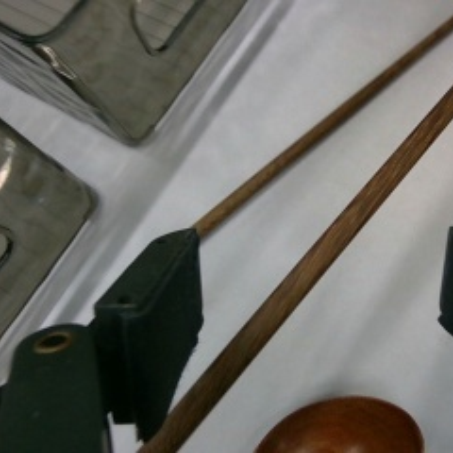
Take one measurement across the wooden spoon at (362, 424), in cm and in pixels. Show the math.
Real size ≈ 5.1 cm
Opposite edges: (278, 424), (416, 424)
Size in pixels = 416 − 278 = 138 px
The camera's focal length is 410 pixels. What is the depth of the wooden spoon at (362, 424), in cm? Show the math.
Distance from the camera = focal length × real size / size in pixels = 410 × 5.1 / 138 = 15.2 cm
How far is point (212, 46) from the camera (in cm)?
21.7
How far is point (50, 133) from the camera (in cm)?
21.4
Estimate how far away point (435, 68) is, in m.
0.208
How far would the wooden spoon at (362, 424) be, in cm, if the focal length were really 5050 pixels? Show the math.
Distance from the camera = focal length × real size / size in pixels = 5050 × 5.1 / 138 = 186.6 cm
